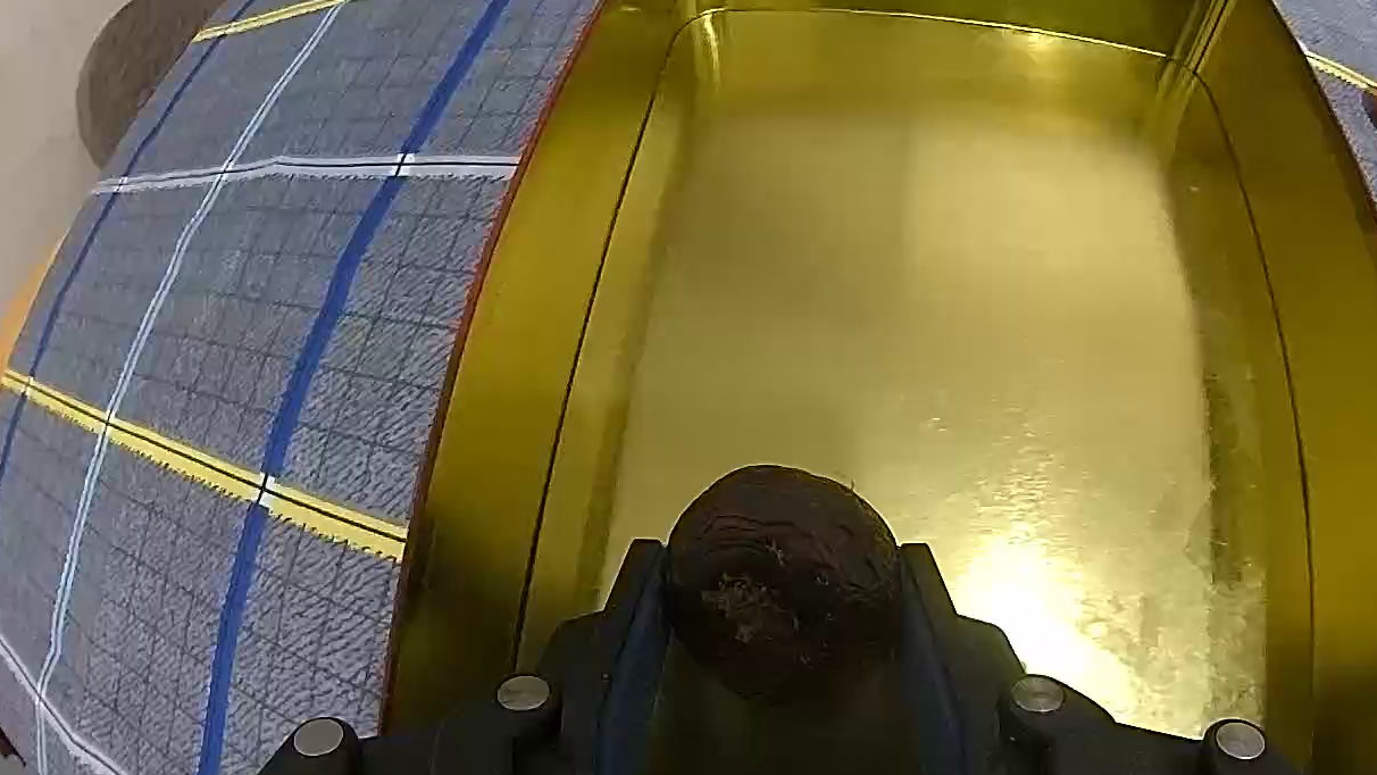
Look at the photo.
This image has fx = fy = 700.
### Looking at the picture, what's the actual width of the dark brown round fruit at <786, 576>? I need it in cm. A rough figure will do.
about 4 cm

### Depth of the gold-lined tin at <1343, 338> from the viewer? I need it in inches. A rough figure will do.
about 5 in

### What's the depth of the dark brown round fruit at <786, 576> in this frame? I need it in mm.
about 102 mm

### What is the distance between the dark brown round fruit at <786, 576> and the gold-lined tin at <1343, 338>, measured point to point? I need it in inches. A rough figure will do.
about 5 in

